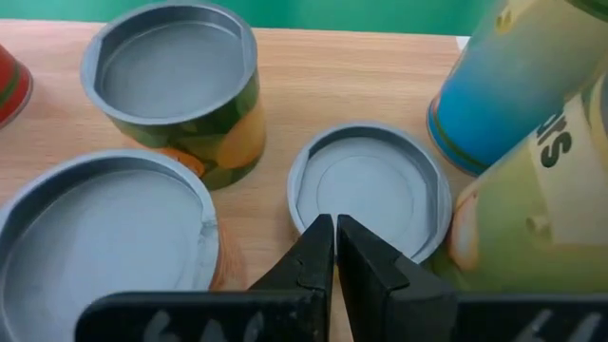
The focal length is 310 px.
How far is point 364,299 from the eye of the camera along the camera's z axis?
2.81 inches

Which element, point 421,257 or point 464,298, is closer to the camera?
point 464,298

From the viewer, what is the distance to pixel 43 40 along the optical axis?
0.193m

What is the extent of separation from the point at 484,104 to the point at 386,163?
0.161ft

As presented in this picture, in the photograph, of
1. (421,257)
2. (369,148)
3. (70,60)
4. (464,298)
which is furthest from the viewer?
(70,60)

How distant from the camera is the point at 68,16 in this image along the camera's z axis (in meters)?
0.265

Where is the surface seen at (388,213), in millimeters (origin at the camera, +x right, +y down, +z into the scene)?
(32, 16, 122)

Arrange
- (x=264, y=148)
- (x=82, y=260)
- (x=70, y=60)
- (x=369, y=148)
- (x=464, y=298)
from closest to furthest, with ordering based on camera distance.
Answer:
(x=464, y=298)
(x=82, y=260)
(x=369, y=148)
(x=264, y=148)
(x=70, y=60)

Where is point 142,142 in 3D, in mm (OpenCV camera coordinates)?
(-60, -12, 111)

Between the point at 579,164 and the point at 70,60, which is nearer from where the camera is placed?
the point at 579,164

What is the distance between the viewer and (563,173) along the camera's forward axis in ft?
0.219

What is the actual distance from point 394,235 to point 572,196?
6.1 centimetres

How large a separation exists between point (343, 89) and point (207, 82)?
9.3 cm

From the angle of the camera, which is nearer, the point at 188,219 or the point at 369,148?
the point at 188,219

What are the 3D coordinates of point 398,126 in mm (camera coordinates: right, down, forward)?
(52, -27, 175)

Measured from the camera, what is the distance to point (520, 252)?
3.16 inches

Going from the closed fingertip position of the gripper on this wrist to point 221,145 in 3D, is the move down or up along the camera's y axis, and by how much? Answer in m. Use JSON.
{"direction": "up", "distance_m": 0.030}

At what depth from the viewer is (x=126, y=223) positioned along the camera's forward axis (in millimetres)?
93

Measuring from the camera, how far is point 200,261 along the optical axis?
8.3 cm

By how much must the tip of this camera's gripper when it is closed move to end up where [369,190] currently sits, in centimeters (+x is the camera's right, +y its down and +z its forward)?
(1.6, -1.2, 1.7)

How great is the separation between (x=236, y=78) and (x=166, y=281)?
0.242 ft

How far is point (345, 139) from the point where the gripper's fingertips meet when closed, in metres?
0.043

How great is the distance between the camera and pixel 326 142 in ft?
0.433

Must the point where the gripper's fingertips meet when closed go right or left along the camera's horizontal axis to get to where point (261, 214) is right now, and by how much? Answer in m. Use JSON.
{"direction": "left", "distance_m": 0.032}

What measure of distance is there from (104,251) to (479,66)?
15.1cm

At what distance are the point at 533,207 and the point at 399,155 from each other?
0.062 metres

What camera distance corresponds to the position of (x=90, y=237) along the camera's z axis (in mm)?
91
